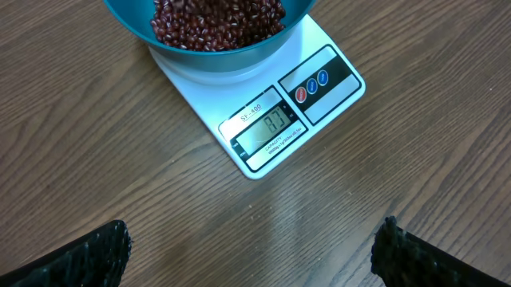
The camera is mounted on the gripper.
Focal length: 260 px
**Question:** Distance from the jaw tips to the scale at 208,95 along the approach axis? (in cm) Digits only.
**Answer:** 17.0

**Question:** Is my end effector aligned on the scale at 208,95 inside 3 centimetres? Answer yes or no.
**Answer:** no

**Question:** The display at 268,130: left or right of the hand?
**Answer:** right

